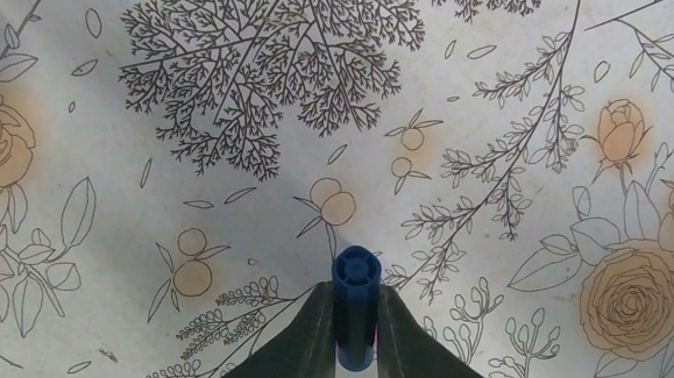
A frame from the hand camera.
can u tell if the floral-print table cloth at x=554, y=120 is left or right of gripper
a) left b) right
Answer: b)
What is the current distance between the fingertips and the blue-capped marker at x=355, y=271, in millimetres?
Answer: 24 mm
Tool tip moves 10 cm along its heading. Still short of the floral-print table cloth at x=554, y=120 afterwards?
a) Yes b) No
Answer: b)
